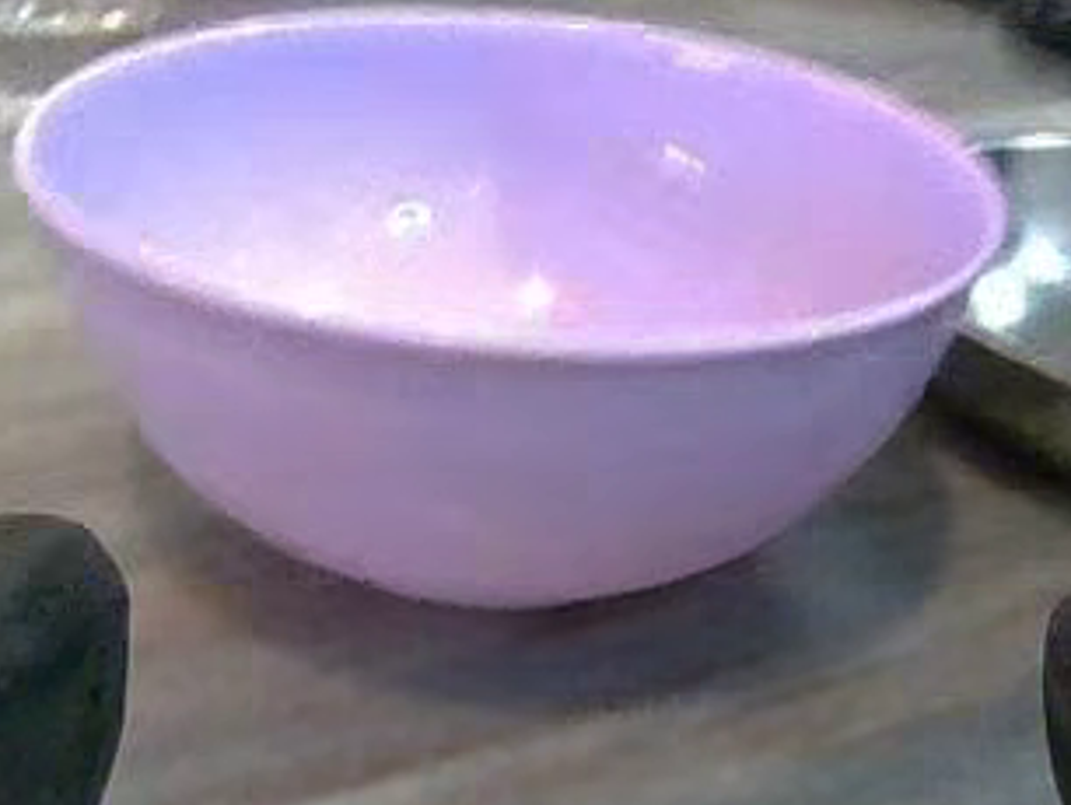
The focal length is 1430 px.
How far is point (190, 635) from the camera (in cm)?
20.8
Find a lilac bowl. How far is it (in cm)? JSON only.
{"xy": [442, 386], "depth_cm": 15.6}
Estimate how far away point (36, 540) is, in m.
0.093
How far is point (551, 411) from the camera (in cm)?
15.8
